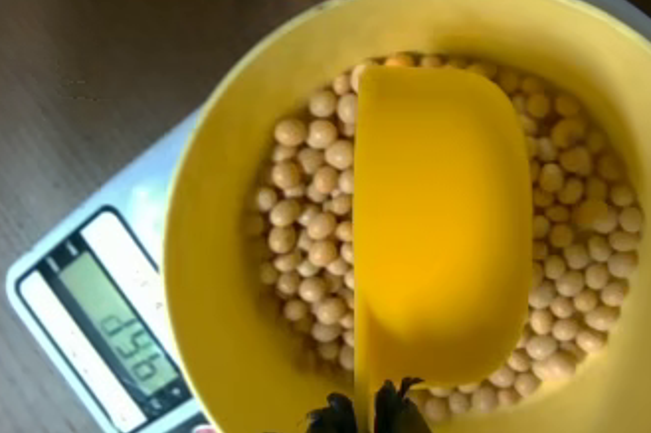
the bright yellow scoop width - 3.1 centimeters
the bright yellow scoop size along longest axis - 5.7 centimeters
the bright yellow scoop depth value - 11.2 centimeters
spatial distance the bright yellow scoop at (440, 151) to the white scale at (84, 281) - 15.0 centimeters
